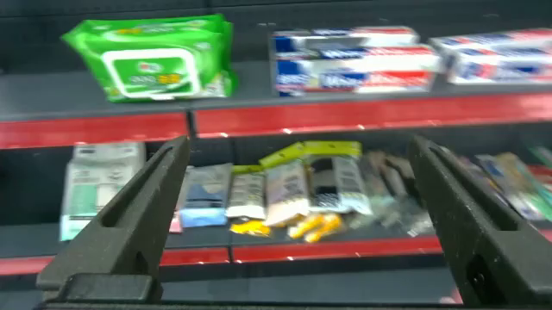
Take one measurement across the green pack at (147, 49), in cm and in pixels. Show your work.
True size ≈ 10.9 cm
Opposite edges: (146, 19), (150, 100)
Size in the image = √((150 - 146)² + (100 - 19)²) = 81 px
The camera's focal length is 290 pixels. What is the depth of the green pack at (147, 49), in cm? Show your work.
Depth = focal length · true size / size in the image = 290 · 10.9 / 81 = 39.0 cm
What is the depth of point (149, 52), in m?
0.365
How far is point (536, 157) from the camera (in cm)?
81.3
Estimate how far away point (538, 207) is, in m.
0.699
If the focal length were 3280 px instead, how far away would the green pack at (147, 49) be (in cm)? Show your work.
Depth = focal length · true size / size in the image = 3280 · 10.9 / 81 = 441.4 cm
